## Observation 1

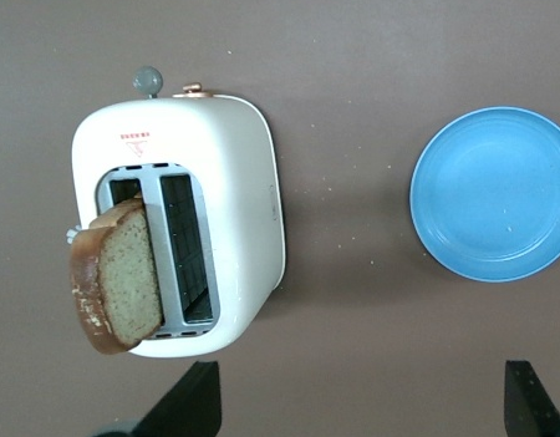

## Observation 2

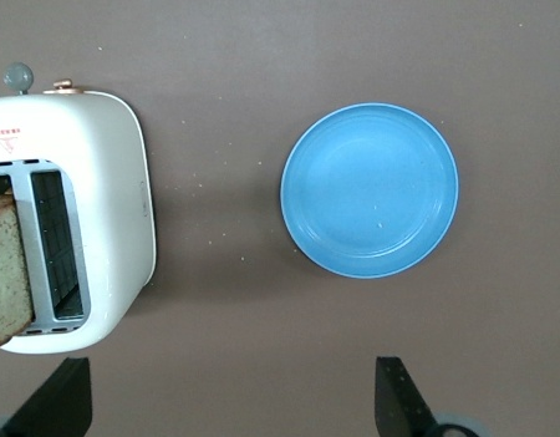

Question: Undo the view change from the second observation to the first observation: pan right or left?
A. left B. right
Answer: B.

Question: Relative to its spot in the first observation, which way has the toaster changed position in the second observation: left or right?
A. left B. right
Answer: A.

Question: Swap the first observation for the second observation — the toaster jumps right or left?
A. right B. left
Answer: B.

